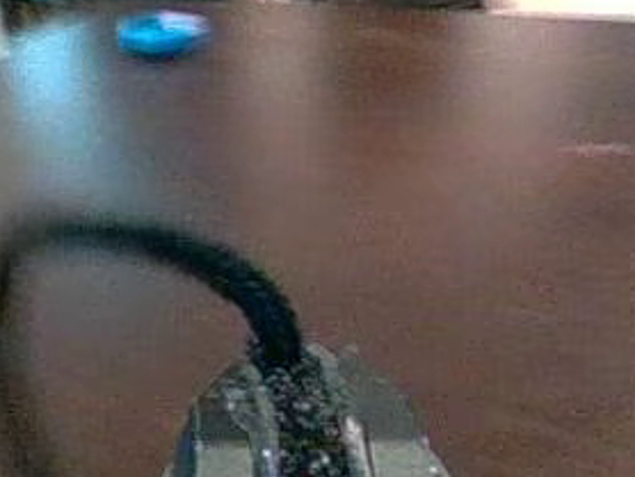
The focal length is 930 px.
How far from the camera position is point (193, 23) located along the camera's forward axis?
3.186 feet

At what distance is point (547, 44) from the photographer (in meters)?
0.877

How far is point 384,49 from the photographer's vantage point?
910mm

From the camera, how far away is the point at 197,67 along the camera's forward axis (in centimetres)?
86.4
